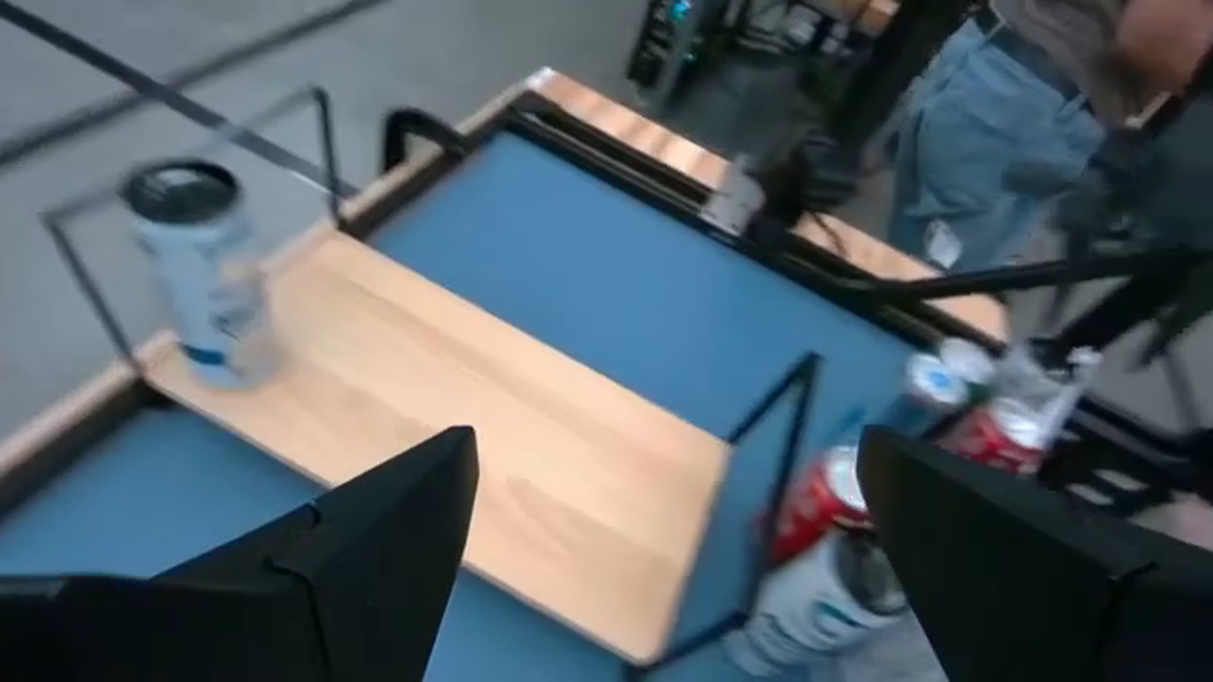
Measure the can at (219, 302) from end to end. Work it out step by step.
Physical size ≈ 15.5 cm
Edges: (170, 161), (248, 385)
Size in pixels = √((248 - 170)² + (385 - 161)²) = 237 px
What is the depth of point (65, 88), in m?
1.608
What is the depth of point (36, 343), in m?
1.173
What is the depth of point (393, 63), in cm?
215.1
